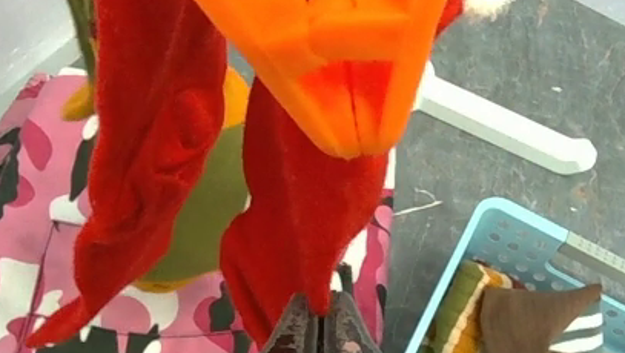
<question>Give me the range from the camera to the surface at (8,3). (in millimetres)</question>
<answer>537 millimeters.</answer>
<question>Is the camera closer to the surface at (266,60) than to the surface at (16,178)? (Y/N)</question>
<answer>Y.</answer>
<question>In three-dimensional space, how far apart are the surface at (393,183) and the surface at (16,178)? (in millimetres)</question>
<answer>292 millimeters.</answer>
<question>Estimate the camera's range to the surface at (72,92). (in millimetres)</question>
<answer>504 millimeters.</answer>
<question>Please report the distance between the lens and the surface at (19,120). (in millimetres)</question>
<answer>494 millimeters.</answer>
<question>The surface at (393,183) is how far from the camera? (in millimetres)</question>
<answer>566 millimeters.</answer>
